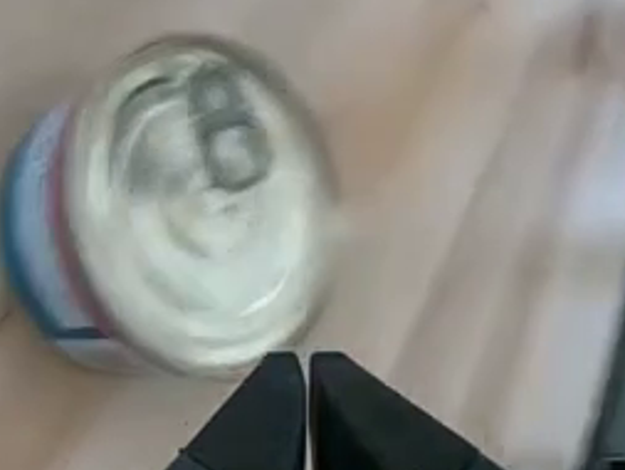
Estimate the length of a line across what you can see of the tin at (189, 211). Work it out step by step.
True size: about 9.0 cm
Endpoints: (36, 321), (312, 125)
Apparent size = sqrt((312 - 36)^2 + (321 - 125)^2) = 339 px
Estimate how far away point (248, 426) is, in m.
0.08
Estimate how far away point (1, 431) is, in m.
0.20
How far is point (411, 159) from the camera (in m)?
0.33
